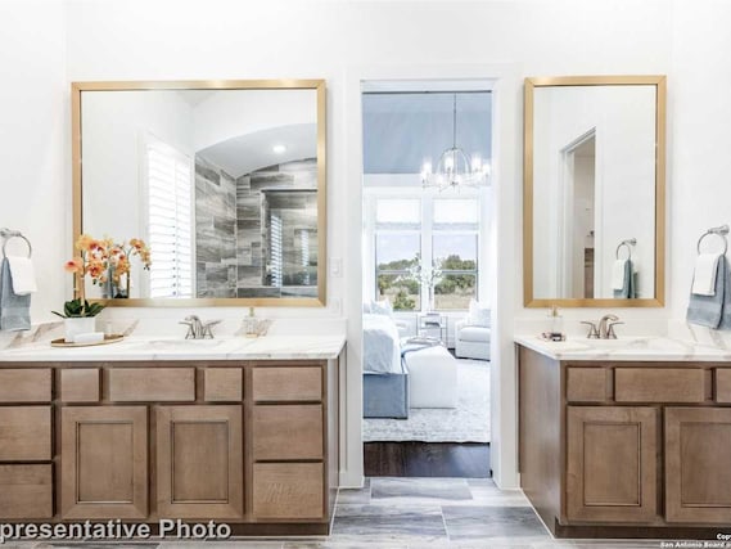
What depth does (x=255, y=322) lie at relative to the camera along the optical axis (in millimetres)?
2901

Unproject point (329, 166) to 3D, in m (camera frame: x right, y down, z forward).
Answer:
(-0.21, -0.63, 2.97)

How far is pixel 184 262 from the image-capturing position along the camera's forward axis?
2.97 meters

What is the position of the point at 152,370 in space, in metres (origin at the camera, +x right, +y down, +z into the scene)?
(-0.97, 0.44, 2.32)

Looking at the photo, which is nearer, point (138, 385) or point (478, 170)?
point (138, 385)

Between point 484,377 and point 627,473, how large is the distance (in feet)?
12.0

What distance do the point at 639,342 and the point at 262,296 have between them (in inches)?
80.5

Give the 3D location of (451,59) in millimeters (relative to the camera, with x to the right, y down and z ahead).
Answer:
(496, -1238, 2965)

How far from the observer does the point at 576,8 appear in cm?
295

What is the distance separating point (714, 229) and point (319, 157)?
2070 mm

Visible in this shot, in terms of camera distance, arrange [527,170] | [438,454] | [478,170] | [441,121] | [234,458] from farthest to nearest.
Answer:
[441,121], [478,170], [438,454], [527,170], [234,458]

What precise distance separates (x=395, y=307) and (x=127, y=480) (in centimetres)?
572

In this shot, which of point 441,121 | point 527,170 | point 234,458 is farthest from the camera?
point 441,121

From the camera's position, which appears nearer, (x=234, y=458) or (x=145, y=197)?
(x=234, y=458)

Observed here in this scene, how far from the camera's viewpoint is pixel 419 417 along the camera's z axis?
426cm

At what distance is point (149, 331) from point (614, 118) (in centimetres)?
294

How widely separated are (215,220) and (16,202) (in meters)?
0.98

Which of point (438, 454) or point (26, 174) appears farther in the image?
point (438, 454)

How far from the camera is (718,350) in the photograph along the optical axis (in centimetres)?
240

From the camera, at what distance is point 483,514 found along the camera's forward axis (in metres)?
2.64

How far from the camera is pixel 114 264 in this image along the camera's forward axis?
2824 millimetres

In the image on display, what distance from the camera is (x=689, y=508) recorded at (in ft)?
7.46

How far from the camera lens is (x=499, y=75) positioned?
2.95m
